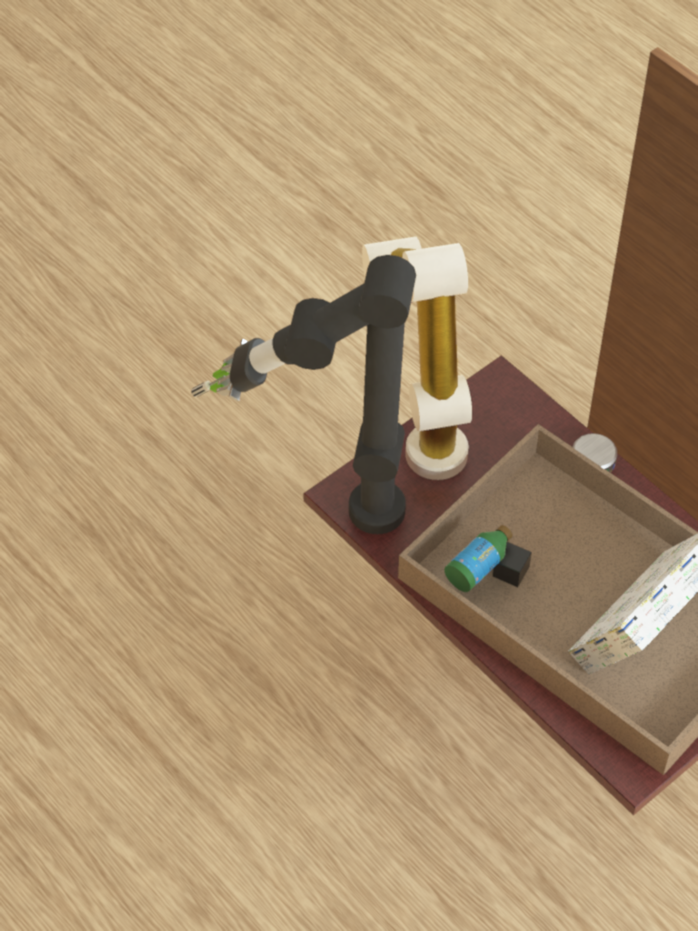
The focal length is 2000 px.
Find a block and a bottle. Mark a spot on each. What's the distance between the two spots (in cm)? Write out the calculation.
Block: at (513, 565), depth ≈ 360.1 cm
Bottle: at (477, 558), depth ≈ 354.3 cm
Gap across the image ≈ 6.9 cm
Depth gap = 360.1 - 354.3 = 5.8 cm
Distance = √(gap across the image² + depth gap²) = √(6.9² + 5.8²) = 9.0 cm
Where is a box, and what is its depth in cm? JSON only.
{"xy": [642, 609], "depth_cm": 336.7}
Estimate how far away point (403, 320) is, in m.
3.22
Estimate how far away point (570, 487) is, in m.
3.77
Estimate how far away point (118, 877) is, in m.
4.04
